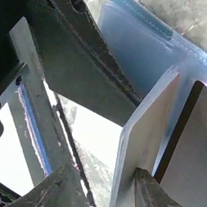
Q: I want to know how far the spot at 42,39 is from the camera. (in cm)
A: The camera is 17 cm from the spot at 42,39.
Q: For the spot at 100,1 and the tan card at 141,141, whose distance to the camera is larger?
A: The spot at 100,1 is more distant.
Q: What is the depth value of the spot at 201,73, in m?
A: Estimated at 0.16 m.
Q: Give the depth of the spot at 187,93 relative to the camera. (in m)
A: It's roughly 0.17 m from the lens.
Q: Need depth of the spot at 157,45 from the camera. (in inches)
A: Approximately 7 in.
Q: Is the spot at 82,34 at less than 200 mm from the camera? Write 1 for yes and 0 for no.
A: 1
